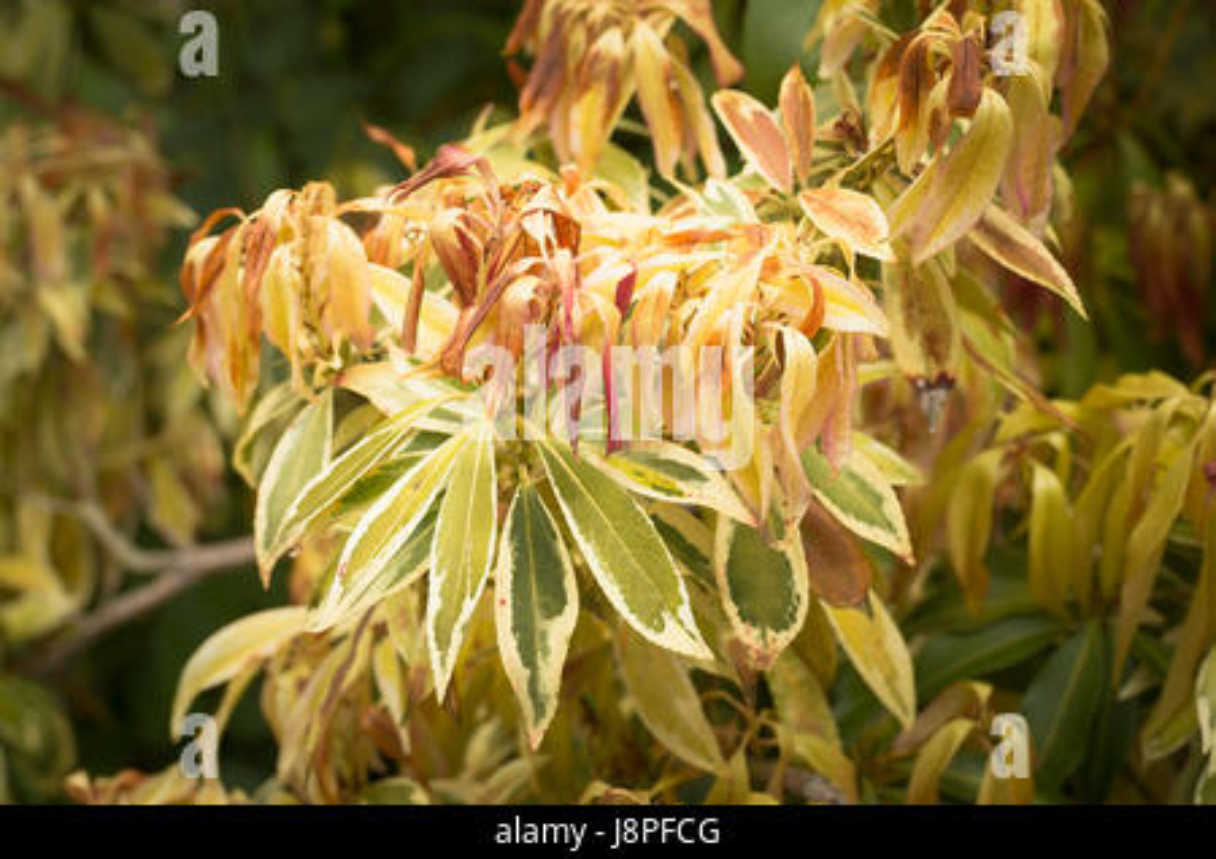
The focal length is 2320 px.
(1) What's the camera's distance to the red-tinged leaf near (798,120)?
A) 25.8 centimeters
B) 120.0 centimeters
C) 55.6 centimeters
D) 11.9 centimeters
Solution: C
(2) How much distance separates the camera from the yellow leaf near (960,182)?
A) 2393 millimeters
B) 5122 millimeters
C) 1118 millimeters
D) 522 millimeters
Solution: D
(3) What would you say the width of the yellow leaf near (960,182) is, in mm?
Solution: 15 millimeters.
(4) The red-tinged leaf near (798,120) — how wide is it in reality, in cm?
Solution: 0.8 centimeters.
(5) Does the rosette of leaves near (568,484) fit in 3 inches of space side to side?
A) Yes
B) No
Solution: B
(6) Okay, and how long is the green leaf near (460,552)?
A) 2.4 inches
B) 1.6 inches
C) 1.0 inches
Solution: A
